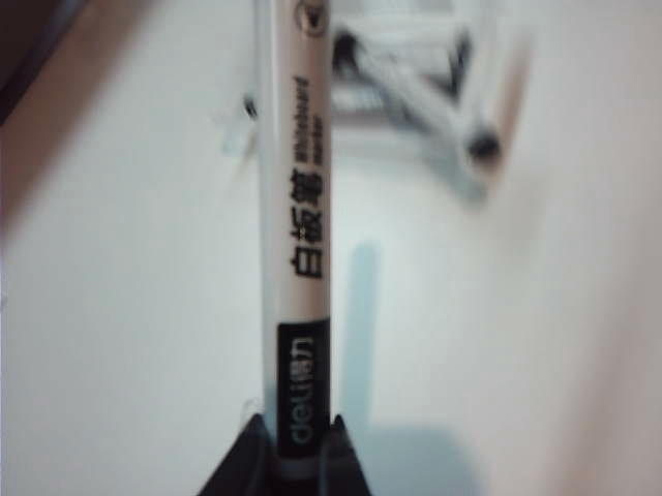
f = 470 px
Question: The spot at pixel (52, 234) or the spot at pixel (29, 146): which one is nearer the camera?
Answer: The spot at pixel (52, 234)

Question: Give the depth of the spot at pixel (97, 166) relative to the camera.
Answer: 36.9 cm

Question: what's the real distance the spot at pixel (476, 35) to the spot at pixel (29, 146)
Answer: 37.6 cm

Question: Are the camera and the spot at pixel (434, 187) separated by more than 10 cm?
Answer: Yes

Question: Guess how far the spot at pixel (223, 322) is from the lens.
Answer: 27.5 cm

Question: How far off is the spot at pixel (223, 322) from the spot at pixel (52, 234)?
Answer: 17.5 cm

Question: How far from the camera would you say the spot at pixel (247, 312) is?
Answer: 27.3 cm

